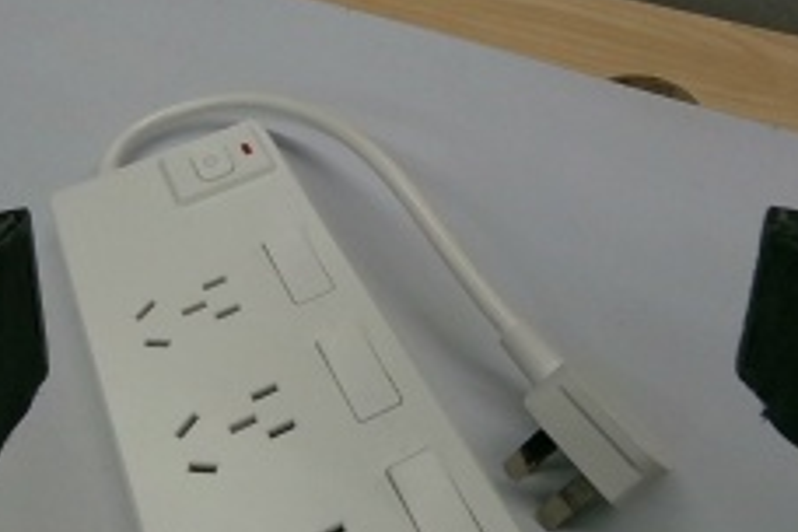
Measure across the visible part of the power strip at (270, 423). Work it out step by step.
Physical span ~ 8.4 cm
Edges: (136, 509), (399, 343)
Apparent span = sqrt((399 - 136)**2 + (509 - 343)**2) = 311 px
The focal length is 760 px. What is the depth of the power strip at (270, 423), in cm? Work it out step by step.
Distance = focal length * physical span / apparent span = 760 * 8.4 / 311 = 20.5 cm
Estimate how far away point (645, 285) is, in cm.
25.8
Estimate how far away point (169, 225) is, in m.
0.26
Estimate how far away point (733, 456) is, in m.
0.21
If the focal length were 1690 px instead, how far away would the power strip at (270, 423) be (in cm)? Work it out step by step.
Distance = focal length * physical span / apparent span = 1690 * 8.4 / 311 = 45.6 cm
